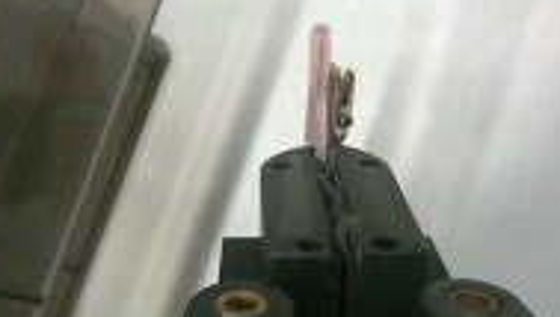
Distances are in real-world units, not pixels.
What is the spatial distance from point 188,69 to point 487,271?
121 millimetres

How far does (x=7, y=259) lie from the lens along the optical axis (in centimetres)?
10.6

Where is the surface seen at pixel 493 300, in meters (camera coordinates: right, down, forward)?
(0.025, 0.016, 0.074)

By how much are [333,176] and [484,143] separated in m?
0.057

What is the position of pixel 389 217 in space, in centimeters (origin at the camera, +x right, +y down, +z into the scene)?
(1.5, 0.8, 8.8)

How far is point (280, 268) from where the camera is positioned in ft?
0.261

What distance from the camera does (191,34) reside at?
0.729 ft

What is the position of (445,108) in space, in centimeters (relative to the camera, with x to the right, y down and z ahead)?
(4.0, -1.2, 15.7)

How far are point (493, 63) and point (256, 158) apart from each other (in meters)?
0.069

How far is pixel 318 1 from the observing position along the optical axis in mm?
194

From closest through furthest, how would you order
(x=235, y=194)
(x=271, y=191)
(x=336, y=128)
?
(x=271, y=191) < (x=336, y=128) < (x=235, y=194)

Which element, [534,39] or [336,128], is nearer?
[336,128]

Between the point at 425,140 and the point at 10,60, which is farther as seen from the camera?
the point at 425,140

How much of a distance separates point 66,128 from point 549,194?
98 millimetres

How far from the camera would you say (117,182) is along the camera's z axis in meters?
0.213

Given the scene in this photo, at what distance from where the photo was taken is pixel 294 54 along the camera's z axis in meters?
0.192

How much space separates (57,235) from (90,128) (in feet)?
0.066

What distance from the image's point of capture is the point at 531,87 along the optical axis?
0.483 feet

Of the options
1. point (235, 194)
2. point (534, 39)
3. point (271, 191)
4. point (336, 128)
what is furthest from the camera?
point (235, 194)

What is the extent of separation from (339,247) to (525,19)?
95mm

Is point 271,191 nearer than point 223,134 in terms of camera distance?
Yes

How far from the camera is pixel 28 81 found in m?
0.103

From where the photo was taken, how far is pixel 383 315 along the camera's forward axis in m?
0.079
